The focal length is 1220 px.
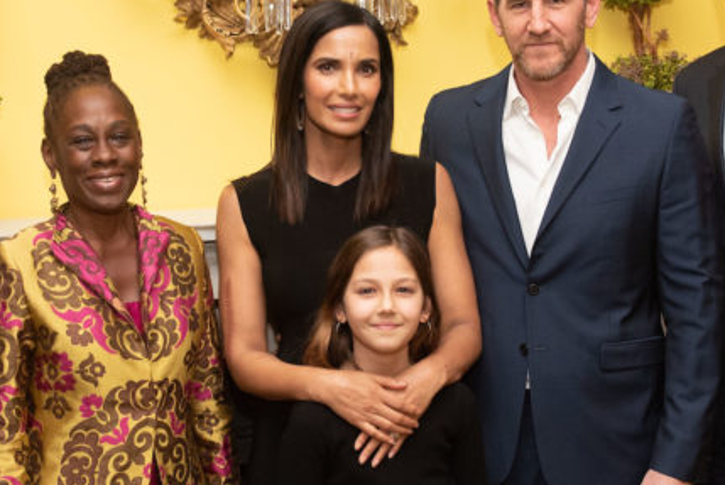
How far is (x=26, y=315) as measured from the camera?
1.87 metres

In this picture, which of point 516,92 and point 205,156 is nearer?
point 516,92

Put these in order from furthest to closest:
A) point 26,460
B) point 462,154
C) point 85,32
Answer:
point 85,32 → point 462,154 → point 26,460

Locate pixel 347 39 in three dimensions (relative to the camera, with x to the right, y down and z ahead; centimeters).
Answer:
(-3, -34, 203)

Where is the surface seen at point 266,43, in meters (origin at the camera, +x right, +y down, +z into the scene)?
(-0.23, -0.47, 2.87)

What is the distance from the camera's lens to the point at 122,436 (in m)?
1.89

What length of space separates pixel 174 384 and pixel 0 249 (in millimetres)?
350

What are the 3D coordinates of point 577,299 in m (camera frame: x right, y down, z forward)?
(0.37, 0.10, 2.10)

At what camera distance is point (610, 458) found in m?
2.11

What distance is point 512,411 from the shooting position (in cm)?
213

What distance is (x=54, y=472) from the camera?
1881 millimetres

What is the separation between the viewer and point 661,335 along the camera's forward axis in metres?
2.21

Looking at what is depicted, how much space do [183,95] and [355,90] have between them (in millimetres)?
897

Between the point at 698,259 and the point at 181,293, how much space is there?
2.88 ft

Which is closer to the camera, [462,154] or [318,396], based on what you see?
[318,396]

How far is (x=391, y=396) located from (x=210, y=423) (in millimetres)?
356

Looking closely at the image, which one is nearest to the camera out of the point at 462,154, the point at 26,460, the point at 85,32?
the point at 26,460

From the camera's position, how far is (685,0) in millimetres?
3236

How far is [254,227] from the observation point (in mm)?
2089

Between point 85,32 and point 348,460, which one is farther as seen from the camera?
point 85,32

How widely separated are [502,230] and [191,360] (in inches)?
23.2

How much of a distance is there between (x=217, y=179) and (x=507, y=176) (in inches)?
36.6

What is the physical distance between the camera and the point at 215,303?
2303 millimetres
